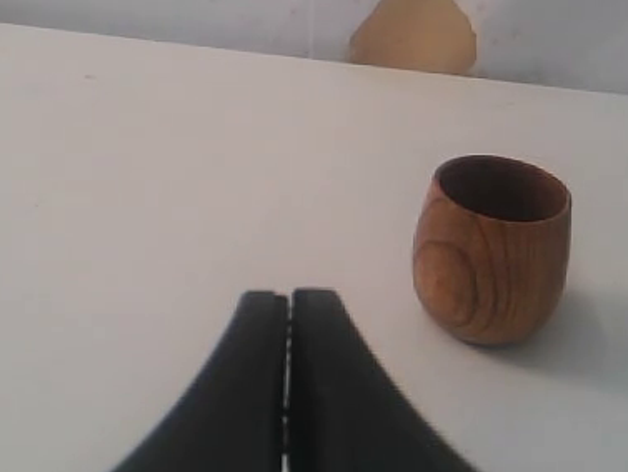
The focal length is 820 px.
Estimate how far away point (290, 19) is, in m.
0.624
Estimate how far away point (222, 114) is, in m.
0.531
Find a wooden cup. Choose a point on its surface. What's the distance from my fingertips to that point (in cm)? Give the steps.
Where the fingertips would meet: pixel (286, 335), depth ≈ 12.0 cm
Wooden cup: pixel (492, 249), depth ≈ 30.7 cm
Ahead = object depth − fingertip depth = 30.7 − 12.0 = 18.7 cm
Right of the fingertips ≈ 8.0 cm
Down from the fingertips ≈ 1.8 cm
Straight-line distance = √(ahead² + right² + down²) = √(18.7² + 8.0² + 1.8²) = 20.4 cm
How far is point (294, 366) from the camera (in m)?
0.096
